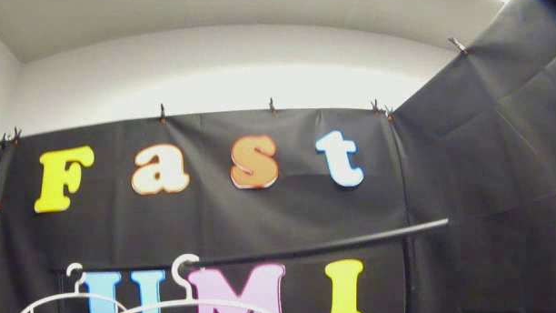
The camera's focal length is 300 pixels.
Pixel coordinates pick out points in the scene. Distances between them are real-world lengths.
Determine the distance from the spot at <354, 18> to the spot at <334, 233>. Round it.
Around 2.5 metres.

What's nearer the camera in this picture, the spot at <363, 37> or the spot at <9, 215>?
It looks like the spot at <9, 215> is nearer.

Depth reading at the spot at <238, 190>? Round it.
Roughly 1.1 metres from the viewpoint.

Quick one: depth of the spot at <334, 233>? Round it.
The spot at <334, 233> sits about 1.1 metres away.

What's the depth to the spot at <354, 18>? Round it.
Depth: 2.6 metres.

What is the depth value of the spot at <85, 63>? Round it.
It's about 1.8 metres away.

What depth does the camera see the spot at <84, 82> at? Round it.
That's 1.7 metres.

The spot at <85, 63> and the spot at <363, 37>: distance? Round it.
I'd say 2.6 metres.

